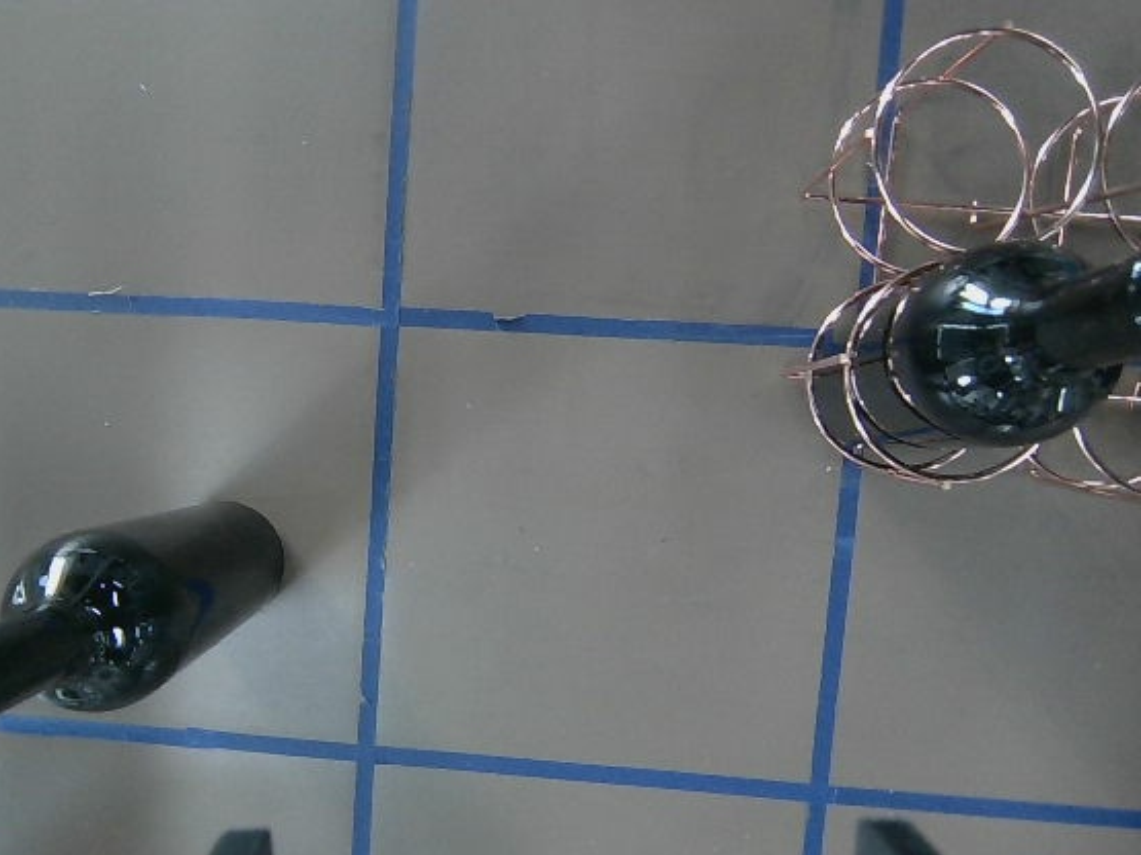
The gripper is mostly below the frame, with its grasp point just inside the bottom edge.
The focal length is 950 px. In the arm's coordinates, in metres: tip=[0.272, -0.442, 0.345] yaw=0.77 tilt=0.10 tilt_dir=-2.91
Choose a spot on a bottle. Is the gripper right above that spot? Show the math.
Bottle: at (109, 607)
Where the gripper would land: (571, 576)
Offset right in the image ~ -0.169 m
Offset up in the image ~ 0.011 m (as if seen from straight overhead; perspective puts the point's pixel below the landing spot)
Image right, in the arm's axes = (cos(yaw), sin(yaw)) = (cos(0.77), sin(0.77)) = (0.718, 0.696)
Image up, in the arm's axes = (-sin(yaw), cos(yaw)) = (-0.696, 0.718)
Move = offset right * image right + offset up * image up = -0.169 * (0.718, 0.696) + 0.011 * (-0.696, 0.718) = (-0.129, -0.110) m
Goal = tip + move = (0.272, -0.442) + (-0.129, -0.110) = (0.143, -0.552) m
Length of the move = sqrt((-0.129)**2 + (-0.110)**2) = 0.170 m
Lined up (within 0.02 m)? 0.170 >= 0.02, so no
